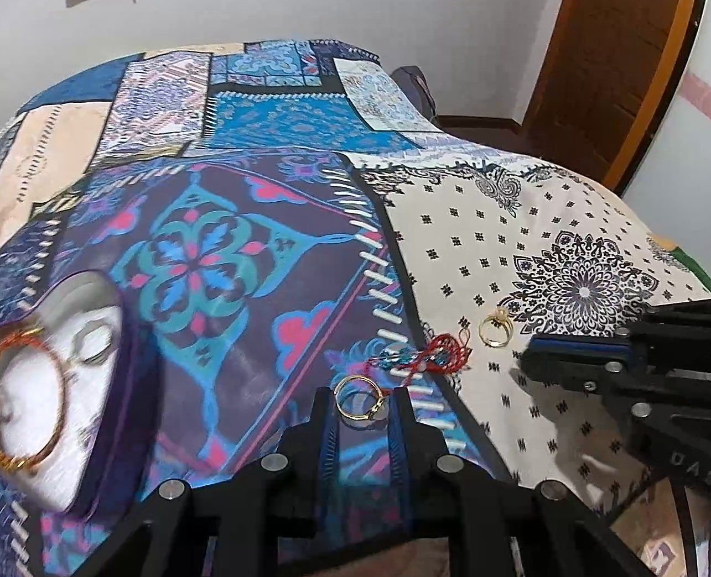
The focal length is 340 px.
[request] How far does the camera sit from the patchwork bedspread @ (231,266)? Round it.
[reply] 15 centimeters
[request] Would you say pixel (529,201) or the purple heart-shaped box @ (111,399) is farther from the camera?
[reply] pixel (529,201)
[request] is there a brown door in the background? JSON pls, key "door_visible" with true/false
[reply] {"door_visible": true}
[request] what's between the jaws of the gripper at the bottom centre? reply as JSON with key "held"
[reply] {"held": "gold ring"}
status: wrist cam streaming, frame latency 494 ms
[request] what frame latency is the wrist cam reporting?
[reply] 494 ms
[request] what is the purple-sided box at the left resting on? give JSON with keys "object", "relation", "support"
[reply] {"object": "purple-sided box", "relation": "on", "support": "patchwork bedspread"}
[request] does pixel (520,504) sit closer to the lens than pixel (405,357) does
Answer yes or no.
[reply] yes
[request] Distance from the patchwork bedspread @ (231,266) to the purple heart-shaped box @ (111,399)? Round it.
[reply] 8 centimeters
